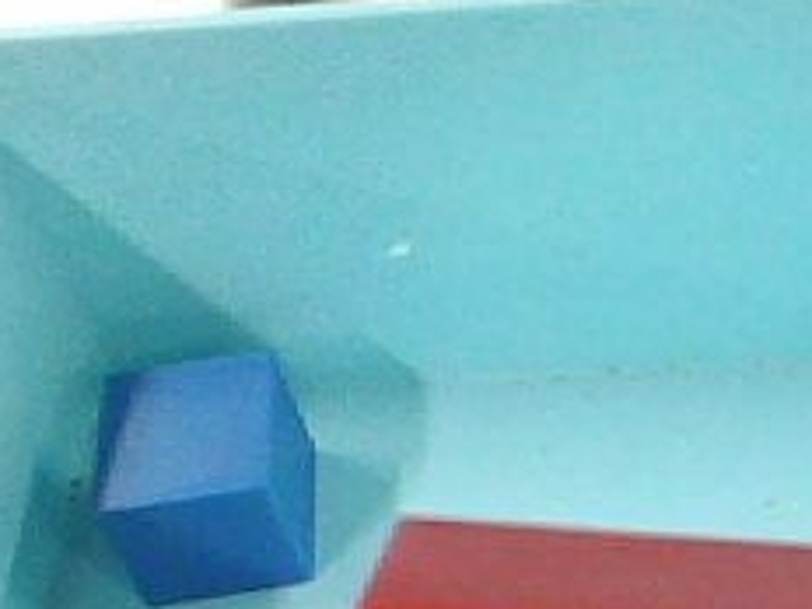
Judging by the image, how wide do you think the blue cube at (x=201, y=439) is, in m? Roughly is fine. 0.04m
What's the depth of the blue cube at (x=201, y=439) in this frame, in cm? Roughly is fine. 33cm
